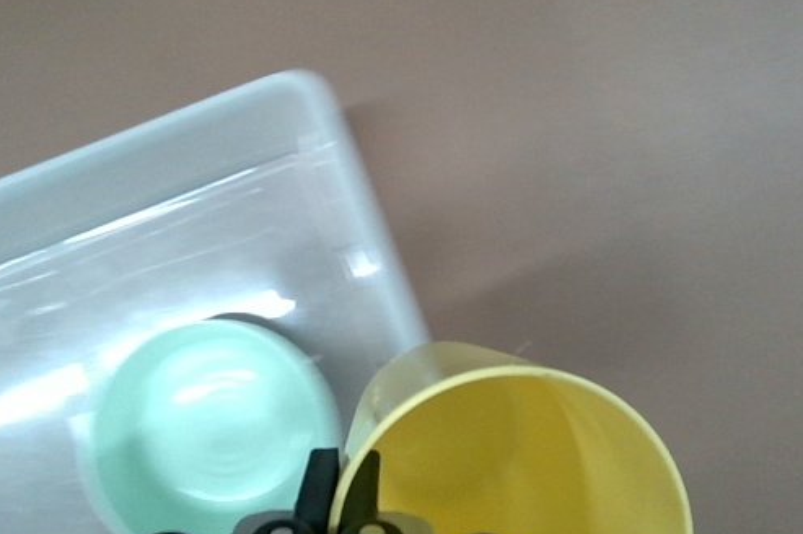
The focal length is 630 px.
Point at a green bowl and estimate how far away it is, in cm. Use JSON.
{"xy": [210, 419], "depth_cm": 35.3}
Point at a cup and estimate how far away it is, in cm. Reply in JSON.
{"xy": [504, 445], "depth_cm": 21.6}
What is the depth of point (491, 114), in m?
0.36
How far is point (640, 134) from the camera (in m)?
0.37
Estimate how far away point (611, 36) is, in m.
0.37
